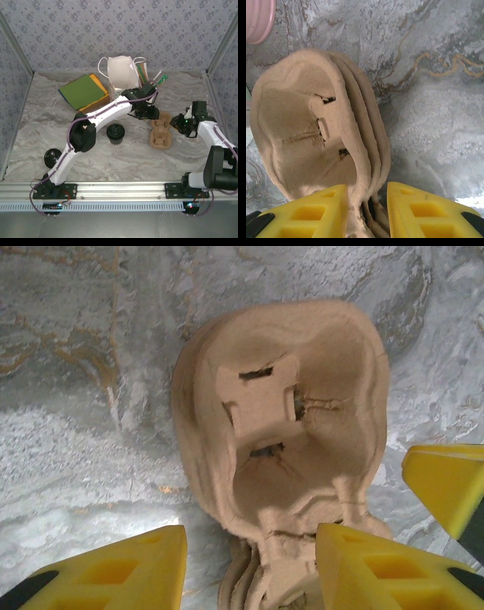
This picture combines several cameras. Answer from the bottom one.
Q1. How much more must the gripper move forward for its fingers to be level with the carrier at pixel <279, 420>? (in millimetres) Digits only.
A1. 96

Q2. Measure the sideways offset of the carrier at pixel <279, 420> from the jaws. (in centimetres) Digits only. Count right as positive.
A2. +1.8

